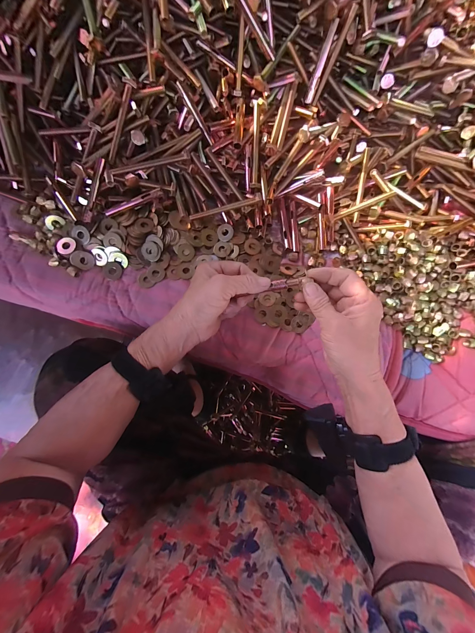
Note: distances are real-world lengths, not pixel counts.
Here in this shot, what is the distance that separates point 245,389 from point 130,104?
0.655 m

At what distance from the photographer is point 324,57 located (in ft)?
1.102

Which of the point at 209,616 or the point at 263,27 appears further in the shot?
the point at 263,27

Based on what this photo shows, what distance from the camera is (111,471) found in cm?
32.6

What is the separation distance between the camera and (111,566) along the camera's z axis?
0.230m

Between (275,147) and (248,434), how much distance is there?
2.182 ft

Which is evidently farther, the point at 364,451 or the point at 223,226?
the point at 223,226

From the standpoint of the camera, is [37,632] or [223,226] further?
[223,226]

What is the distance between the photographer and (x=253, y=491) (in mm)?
326

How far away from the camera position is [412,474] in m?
0.250

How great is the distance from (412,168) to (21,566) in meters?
0.658

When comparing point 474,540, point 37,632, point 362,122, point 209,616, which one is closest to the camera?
point 37,632

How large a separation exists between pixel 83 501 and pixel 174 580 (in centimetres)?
70.4

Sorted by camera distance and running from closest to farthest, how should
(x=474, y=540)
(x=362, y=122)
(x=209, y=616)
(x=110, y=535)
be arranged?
(x=209, y=616)
(x=110, y=535)
(x=474, y=540)
(x=362, y=122)

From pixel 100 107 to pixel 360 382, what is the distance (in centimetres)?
47.9

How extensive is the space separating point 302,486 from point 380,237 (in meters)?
0.387

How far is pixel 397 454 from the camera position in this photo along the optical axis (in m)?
0.253

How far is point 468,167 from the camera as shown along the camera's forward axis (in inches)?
14.76

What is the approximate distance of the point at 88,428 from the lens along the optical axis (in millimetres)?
247

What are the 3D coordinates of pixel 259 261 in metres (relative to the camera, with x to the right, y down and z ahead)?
(0.032, -0.081, 0.371)

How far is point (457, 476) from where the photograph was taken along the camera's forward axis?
335 mm

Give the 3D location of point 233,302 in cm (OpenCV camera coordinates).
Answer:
(-0.5, -1.7, 30.1)

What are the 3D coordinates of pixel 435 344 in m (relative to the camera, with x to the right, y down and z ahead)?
(0.283, 0.040, 0.362)
